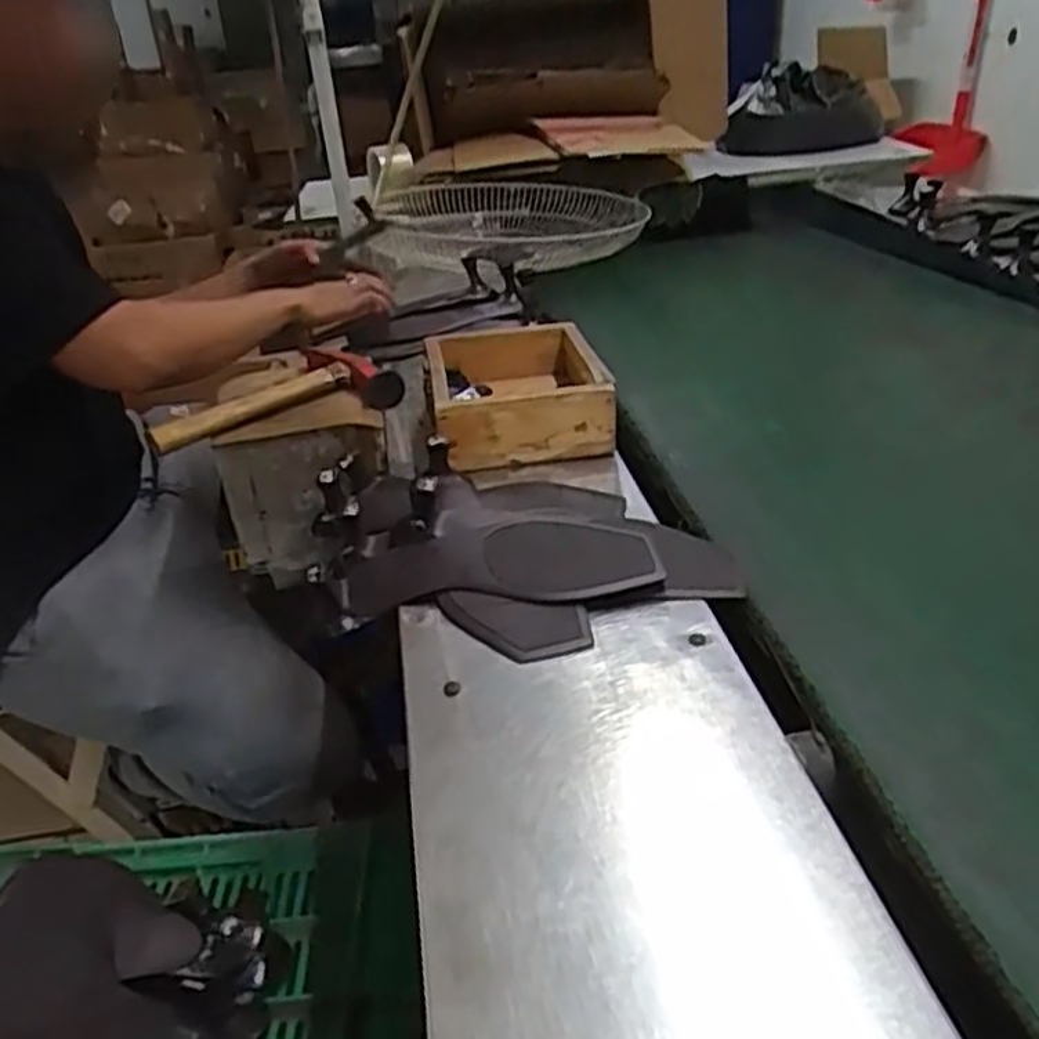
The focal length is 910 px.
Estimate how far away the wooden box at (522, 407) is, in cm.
81.7
